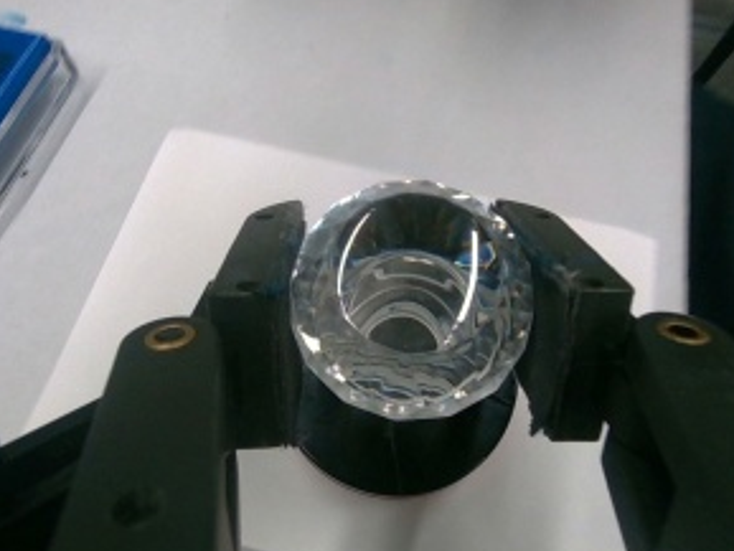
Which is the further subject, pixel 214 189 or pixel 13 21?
pixel 13 21

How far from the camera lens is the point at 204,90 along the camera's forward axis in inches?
6.94

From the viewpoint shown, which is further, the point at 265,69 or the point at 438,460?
the point at 265,69

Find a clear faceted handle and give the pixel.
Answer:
[410, 295]

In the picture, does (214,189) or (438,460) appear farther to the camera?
(214,189)

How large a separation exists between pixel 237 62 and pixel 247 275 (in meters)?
0.122

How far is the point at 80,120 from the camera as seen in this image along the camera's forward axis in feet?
0.557

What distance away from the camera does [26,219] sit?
0.155m

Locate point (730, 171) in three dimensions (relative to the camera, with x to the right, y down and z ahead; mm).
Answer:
(165, -47, 247)

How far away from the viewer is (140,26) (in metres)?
0.187

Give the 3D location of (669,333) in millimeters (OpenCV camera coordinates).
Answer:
(42, 8, 76)

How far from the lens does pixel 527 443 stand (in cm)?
13.1

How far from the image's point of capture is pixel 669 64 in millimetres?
185

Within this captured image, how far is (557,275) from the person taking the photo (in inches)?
3.30

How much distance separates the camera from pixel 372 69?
0.181m

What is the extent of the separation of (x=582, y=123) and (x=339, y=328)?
4.87 inches

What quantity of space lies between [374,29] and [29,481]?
170 mm

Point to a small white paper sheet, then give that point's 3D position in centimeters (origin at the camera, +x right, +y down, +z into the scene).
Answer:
[163, 222], at (-5.7, -1.5, 15.5)

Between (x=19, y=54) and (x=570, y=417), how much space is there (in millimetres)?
177
